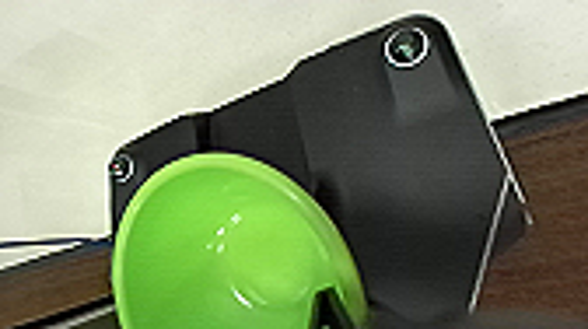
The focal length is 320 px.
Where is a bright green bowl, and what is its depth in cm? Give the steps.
Location: (232, 250)
Edge pixels: (117, 241), (341, 241)
Span in the image = 341 - 117 = 224 px
True span ≈ 11.2 cm
Distance from the camera = focal length * true span / span in the image = 320 * 11.2 / 224 = 16.0 cm
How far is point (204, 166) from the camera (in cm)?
15.5
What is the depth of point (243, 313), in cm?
17.0
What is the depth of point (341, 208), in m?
0.42
